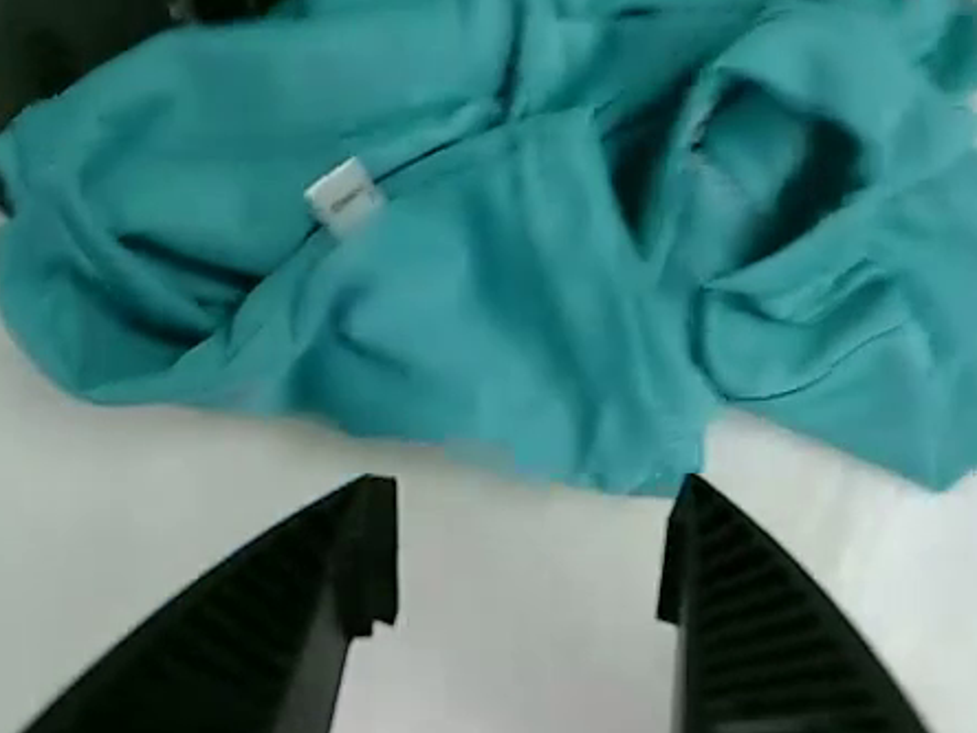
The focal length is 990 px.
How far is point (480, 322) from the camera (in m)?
0.222
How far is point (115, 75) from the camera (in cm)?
23.3
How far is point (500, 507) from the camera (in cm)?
26.1
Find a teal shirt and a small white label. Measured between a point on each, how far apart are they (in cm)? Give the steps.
Teal shirt: pixel (643, 91), depth ~ 22.3 cm
Small white label: pixel (344, 197), depth ~ 22.8 cm
Gap in the image plane ~ 7.1 cm
Depth gap = 22.8 - 22.3 = 0.5 cm
Straight-line distance = sqrt(gap in the image plane**2 + depth gap**2) = sqrt(7.1**2 + 0.5**2) = 7.1 cm
